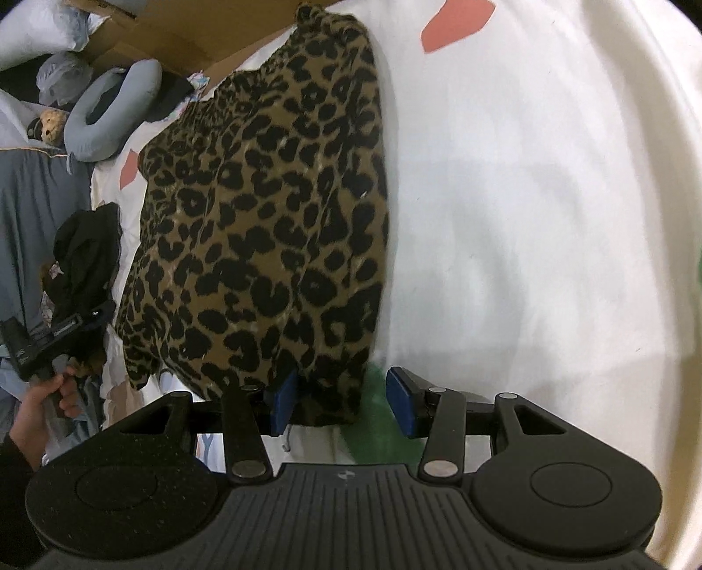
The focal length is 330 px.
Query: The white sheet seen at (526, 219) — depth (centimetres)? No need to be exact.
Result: around 11 cm
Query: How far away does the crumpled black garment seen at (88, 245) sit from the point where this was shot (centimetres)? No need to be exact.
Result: around 40 cm
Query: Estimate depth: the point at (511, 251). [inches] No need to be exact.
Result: around 4 in
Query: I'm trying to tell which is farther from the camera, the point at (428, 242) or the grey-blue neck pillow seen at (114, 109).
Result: the grey-blue neck pillow seen at (114, 109)
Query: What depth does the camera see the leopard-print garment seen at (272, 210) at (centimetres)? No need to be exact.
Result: around 19 cm
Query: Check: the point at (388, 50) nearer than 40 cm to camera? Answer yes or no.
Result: yes
